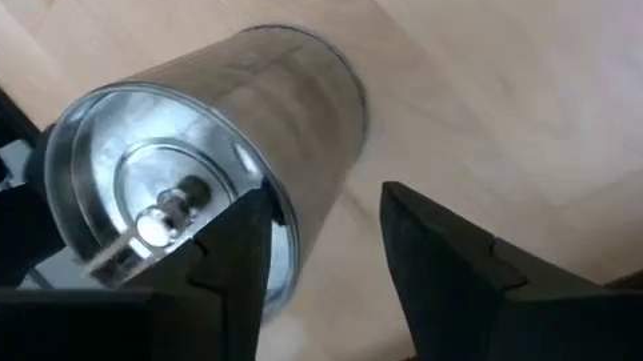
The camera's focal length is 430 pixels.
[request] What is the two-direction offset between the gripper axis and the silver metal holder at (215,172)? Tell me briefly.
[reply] It needs 2.8 centimeters to the left and 0.5 centimeters up.
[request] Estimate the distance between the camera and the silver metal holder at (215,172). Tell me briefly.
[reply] About 11.2 centimeters from the camera.
